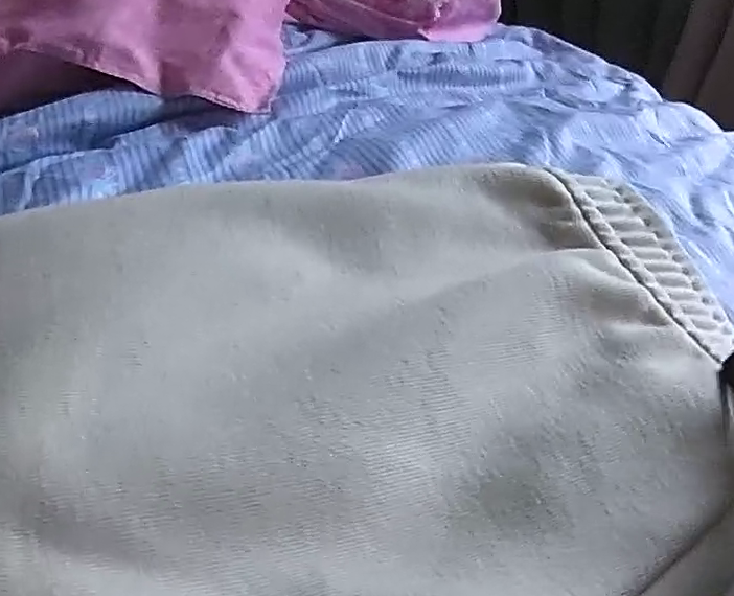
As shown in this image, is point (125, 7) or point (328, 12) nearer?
point (125, 7)

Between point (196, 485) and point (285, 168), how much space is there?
0.281 m

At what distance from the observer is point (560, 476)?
0.560ft

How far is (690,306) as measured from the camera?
0.769ft

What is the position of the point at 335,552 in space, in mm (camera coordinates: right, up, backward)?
(-7, -61, -147)

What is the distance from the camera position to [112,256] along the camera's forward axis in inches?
7.55

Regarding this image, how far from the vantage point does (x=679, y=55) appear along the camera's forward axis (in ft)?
4.399

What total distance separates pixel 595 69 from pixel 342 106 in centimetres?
41.9

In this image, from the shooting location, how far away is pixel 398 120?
47.5 cm

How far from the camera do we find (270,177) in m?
0.388

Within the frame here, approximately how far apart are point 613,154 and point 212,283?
0.400 metres

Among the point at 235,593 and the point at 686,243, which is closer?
the point at 235,593

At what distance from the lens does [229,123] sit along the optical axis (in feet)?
1.437

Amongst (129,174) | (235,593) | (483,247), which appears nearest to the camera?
(235,593)

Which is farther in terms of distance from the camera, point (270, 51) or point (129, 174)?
point (270, 51)

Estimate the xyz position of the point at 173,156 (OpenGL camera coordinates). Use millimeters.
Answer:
(-117, 93, -387)

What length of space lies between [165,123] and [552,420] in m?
0.362

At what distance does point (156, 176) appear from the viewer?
14.34 inches

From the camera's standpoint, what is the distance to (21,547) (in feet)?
0.411

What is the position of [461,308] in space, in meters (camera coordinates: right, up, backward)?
(0.031, -0.003, -0.210)

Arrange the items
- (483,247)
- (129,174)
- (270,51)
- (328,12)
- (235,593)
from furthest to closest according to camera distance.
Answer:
(328,12) → (270,51) → (129,174) → (483,247) → (235,593)

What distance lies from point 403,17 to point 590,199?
0.492 metres

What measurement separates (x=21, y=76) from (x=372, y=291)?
0.384m
